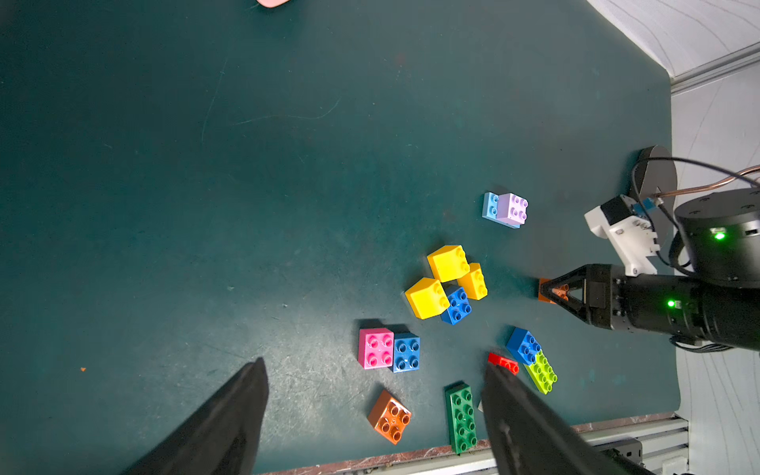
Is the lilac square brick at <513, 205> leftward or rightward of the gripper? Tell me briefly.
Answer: Looks like right.
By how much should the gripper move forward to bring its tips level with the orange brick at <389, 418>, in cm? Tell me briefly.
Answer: About 9.7 centimetres.
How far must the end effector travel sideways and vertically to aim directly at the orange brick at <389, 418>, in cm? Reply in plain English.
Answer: 1.3 centimetres right and 18.8 centimetres down to line up with the orange brick at <389, 418>.
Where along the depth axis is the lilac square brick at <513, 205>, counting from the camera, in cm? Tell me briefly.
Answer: It's 34.2 centimetres away.
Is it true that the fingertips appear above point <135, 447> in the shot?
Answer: Yes.
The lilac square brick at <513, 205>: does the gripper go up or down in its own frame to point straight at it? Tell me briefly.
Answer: Move the gripper down.
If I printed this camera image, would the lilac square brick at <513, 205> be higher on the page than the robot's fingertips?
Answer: Yes.
